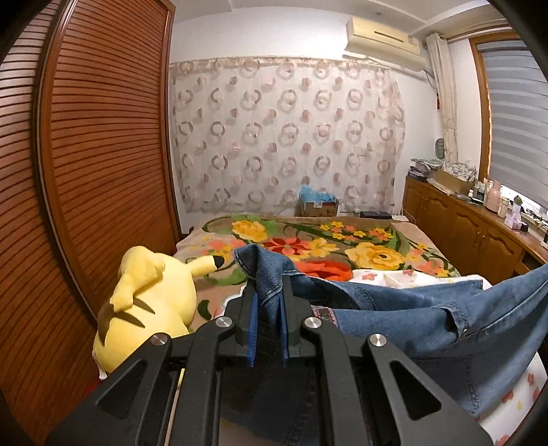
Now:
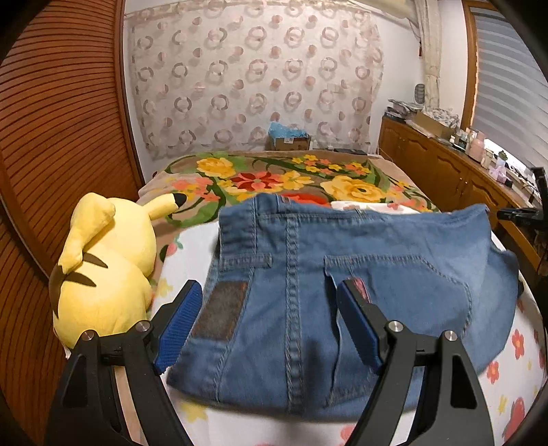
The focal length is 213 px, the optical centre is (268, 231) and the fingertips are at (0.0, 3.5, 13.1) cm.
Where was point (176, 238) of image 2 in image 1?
[214, 295]
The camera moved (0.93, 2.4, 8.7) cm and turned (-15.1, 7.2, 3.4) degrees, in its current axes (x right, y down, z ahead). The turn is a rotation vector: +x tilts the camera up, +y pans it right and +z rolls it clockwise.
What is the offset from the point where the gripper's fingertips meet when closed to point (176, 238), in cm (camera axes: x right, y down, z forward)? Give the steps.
Same point in image 1: (214, 295)
Lens distortion: too large to triangulate
Depth ≈ 26.9 cm
Right of the camera ≈ -12.4 cm
Down from the camera ≈ 1.0 cm
From the fingertips = (right, down, depth) - fingertips = (-12.4, 1.0, 26.9) - (0.0, 3.5, 13.1) = (-12.4, -2.5, 13.8) cm
Between the fingers? no
